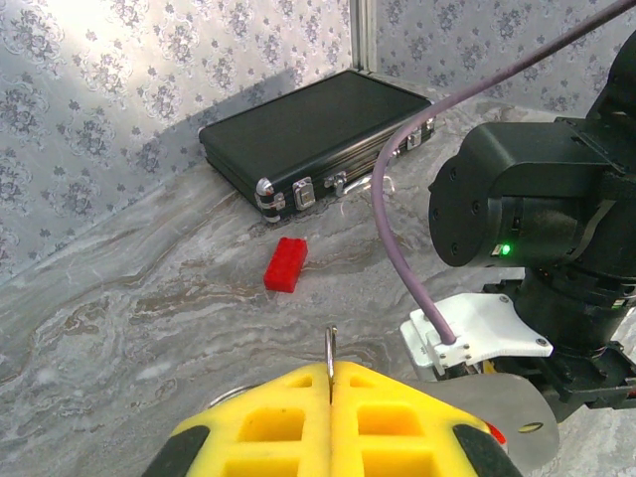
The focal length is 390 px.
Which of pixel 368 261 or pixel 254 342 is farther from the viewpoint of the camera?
pixel 368 261

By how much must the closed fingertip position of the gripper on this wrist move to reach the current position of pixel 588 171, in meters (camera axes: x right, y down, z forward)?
(0.117, -0.065, 0.078)

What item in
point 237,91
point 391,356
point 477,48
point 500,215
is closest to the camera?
point 500,215

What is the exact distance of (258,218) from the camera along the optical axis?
1.710 ft

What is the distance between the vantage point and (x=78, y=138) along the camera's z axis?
1.660 ft

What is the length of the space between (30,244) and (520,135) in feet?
1.92

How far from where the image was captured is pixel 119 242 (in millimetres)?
512

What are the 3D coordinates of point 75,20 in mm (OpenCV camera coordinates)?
(-294, -259, 457)

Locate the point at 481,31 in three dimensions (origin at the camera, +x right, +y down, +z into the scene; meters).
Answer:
(0.294, -0.386, 0.716)

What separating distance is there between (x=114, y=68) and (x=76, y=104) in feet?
0.23

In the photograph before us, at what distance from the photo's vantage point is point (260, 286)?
1.434 ft

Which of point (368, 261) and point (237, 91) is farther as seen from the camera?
point (237, 91)

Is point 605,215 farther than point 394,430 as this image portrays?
Yes

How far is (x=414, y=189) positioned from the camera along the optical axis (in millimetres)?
531

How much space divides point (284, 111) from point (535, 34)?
461 mm

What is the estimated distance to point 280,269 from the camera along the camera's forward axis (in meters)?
0.42

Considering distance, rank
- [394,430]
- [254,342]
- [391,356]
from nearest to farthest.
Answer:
[394,430] < [391,356] < [254,342]

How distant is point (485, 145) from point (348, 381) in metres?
0.14

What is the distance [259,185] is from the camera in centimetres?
46.1

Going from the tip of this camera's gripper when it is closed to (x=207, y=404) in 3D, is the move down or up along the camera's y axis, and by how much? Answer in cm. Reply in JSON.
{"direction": "down", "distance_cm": 11.3}

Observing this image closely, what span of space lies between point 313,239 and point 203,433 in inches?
16.56

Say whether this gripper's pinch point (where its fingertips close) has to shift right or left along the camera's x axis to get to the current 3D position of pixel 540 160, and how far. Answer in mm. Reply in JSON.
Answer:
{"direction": "right", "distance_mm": 92}

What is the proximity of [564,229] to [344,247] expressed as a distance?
0.30 m

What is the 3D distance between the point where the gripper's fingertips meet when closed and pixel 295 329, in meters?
0.31

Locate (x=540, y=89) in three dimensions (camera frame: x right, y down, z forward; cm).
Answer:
(40.0, -27.5, 71.0)

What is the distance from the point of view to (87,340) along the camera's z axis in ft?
1.34

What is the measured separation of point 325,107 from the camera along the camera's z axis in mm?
579
